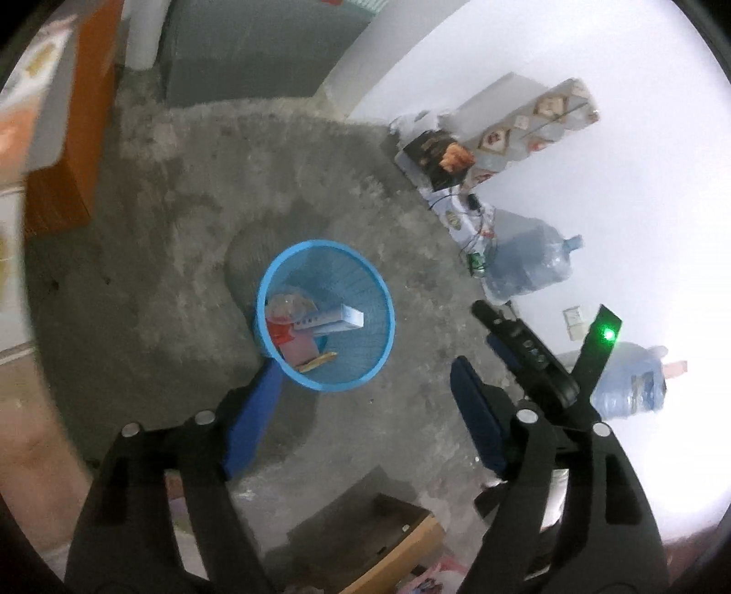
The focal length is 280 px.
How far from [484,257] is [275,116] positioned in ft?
3.17

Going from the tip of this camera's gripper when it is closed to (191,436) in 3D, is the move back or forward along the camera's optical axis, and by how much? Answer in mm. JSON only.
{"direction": "back", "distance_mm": 64}

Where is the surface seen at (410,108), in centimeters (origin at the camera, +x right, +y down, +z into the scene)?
(18.0, -78.0, 100.7)

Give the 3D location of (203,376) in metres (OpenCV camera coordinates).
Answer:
(-0.330, 0.172, 0.473)

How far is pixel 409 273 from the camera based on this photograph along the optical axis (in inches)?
35.37

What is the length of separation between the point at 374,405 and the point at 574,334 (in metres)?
1.09

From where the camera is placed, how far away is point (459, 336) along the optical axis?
968 millimetres

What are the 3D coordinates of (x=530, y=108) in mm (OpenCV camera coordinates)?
(616, -689, 763)

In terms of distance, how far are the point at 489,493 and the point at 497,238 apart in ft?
3.74

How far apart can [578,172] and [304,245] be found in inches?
44.17

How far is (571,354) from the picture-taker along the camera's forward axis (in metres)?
1.14

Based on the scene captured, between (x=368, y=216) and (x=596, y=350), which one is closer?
(x=596, y=350)

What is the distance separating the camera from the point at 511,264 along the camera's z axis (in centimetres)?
106.2

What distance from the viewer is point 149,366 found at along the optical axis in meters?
0.41

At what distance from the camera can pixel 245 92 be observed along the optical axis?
2.149ft

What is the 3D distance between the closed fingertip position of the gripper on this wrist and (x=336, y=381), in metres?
0.33

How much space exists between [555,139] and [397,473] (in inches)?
49.64

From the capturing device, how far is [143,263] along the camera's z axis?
44.6cm

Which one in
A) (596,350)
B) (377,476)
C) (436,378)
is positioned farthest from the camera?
(436,378)

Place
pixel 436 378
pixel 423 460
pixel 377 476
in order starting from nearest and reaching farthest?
pixel 377 476
pixel 423 460
pixel 436 378

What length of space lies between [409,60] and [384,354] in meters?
0.92

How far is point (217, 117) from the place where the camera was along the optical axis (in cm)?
62.1

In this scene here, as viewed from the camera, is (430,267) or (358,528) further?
(430,267)

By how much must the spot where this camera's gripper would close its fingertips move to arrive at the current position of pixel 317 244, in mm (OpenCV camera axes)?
(-83, -112, 329)

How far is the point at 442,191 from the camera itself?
1006mm

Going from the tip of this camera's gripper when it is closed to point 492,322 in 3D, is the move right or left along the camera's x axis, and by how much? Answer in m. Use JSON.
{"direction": "right", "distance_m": 0.116}

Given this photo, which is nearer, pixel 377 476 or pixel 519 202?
pixel 377 476
